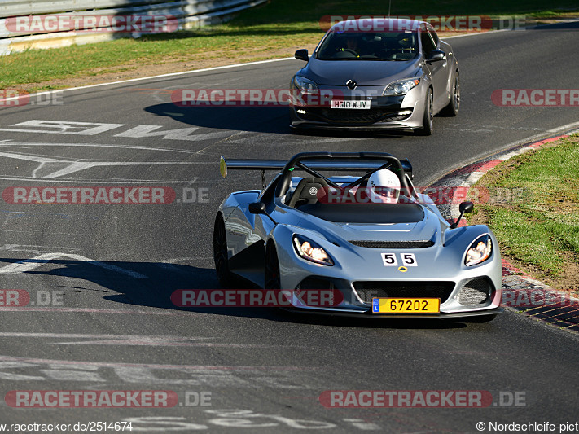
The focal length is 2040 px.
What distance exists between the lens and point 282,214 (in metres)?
18.1

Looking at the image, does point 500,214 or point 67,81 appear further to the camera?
point 67,81

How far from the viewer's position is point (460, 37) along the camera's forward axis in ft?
187

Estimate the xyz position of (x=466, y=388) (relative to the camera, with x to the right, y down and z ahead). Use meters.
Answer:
(1.15, 1.12, 13.33)

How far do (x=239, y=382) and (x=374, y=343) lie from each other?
2.34 meters

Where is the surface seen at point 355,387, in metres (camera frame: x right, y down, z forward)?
(0.43, 1.10, 13.18)

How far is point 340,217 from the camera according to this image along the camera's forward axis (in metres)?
17.8

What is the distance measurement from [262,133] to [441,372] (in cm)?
2102

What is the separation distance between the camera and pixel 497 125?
35.9 m

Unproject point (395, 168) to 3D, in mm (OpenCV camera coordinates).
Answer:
(1004, -456, 19382)

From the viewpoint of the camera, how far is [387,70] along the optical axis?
3323cm

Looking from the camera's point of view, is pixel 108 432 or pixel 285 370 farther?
pixel 285 370

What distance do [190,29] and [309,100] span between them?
1151 inches

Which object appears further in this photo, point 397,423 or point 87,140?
point 87,140

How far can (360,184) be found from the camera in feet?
62.1

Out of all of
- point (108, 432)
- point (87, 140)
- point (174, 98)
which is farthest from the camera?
point (174, 98)

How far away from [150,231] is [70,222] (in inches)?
48.3

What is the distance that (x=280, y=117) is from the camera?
37.5 metres

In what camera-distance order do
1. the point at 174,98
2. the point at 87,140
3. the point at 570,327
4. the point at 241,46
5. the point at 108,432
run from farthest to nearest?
the point at 241,46
the point at 174,98
the point at 87,140
the point at 570,327
the point at 108,432

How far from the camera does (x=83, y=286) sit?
18.6m

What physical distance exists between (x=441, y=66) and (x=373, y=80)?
3492mm

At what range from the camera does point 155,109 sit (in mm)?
38828

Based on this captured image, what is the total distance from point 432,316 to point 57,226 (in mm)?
8699
